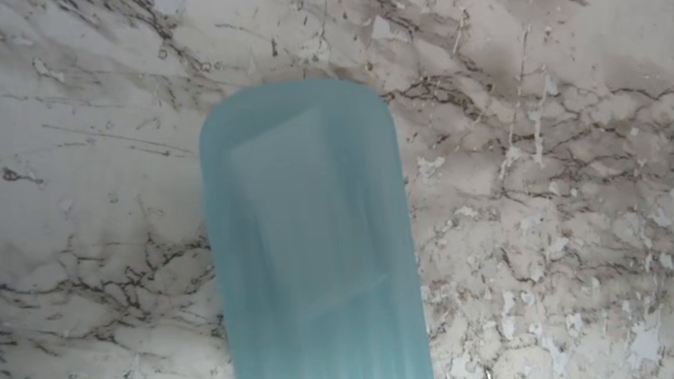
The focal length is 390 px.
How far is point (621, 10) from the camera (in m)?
0.216
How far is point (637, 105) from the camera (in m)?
0.220
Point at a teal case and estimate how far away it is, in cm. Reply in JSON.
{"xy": [305, 197], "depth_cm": 15.6}
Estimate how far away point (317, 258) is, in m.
0.158
